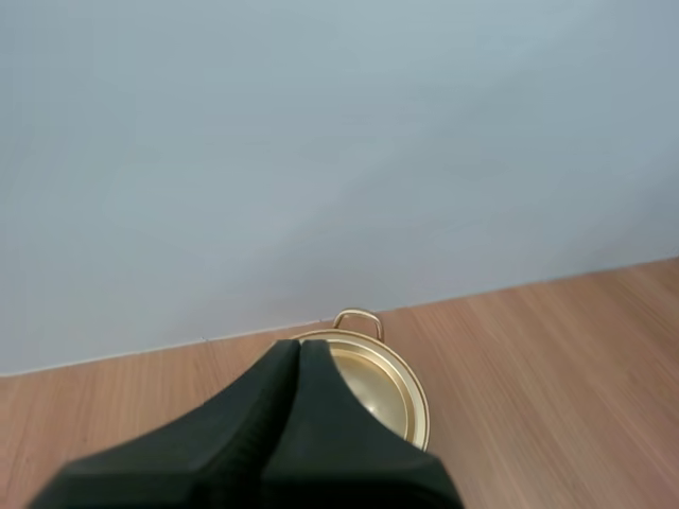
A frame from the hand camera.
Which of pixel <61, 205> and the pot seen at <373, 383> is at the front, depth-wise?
Pixel <61, 205>.
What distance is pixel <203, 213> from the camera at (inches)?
Approx. 15 in.
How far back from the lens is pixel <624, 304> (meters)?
Approx. 0.59 m.
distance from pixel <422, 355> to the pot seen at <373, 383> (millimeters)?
Approx. 132 mm.
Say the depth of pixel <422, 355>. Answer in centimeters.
Approx. 50 cm.
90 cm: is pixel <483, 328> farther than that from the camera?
No.
